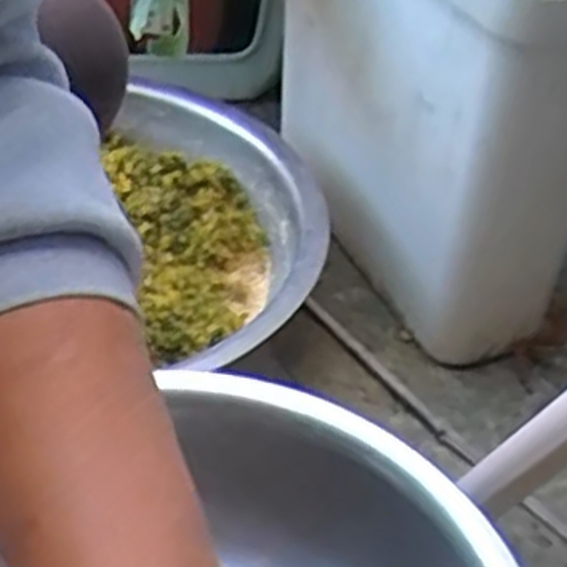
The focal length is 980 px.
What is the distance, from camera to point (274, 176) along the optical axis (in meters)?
0.797

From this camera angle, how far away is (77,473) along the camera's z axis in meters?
0.252

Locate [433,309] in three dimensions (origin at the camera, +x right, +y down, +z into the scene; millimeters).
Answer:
(114, 20, 745)

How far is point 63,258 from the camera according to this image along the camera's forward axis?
0.938 feet

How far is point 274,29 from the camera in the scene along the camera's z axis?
37.69 inches

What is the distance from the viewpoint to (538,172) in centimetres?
68.3

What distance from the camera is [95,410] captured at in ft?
0.881

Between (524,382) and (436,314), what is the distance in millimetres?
95

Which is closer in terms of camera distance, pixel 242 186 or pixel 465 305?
pixel 465 305

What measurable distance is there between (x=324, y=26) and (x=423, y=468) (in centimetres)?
40.9

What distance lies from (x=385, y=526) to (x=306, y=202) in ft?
0.961

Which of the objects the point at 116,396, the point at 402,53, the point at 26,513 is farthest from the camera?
the point at 402,53

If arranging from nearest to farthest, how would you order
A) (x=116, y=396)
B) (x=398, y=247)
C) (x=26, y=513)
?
(x=26, y=513) < (x=116, y=396) < (x=398, y=247)

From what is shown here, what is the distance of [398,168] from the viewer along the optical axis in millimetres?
729

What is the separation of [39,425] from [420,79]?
0.477 meters

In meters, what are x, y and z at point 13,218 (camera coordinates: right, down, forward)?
(-0.078, -0.019, 0.282)

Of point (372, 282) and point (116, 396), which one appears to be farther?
point (372, 282)

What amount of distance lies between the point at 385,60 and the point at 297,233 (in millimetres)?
140

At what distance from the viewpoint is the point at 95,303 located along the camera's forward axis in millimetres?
290

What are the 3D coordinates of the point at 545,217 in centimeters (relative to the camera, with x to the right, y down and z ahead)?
(19.1, -4.8, 71.7)

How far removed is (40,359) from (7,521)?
4.5cm

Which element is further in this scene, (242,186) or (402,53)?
(242,186)

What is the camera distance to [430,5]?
64.5 cm
